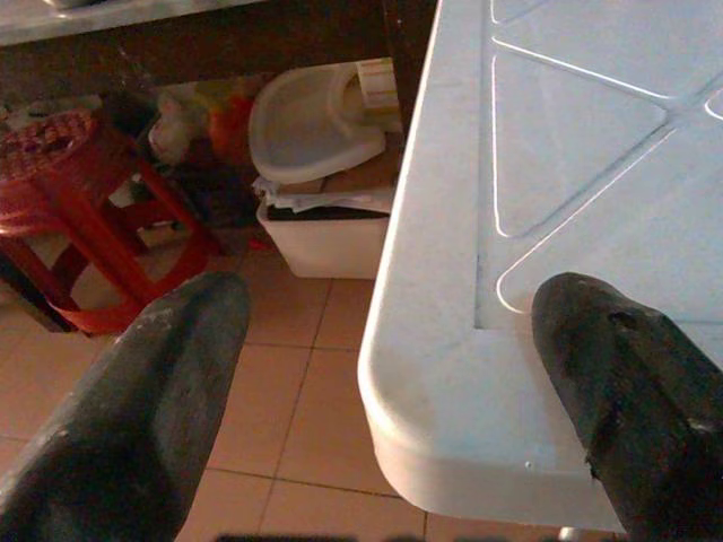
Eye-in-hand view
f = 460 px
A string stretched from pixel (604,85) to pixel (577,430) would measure 15 centimeters.
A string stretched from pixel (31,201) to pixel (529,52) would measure 89 centimeters.
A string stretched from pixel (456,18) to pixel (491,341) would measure 20 centimeters.
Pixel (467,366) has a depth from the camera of 10 centimeters.
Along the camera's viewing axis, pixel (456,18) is 24 centimeters out.
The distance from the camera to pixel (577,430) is 8 centimeters.
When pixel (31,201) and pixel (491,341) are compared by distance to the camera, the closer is pixel (491,341).
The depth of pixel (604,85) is 18 centimeters.
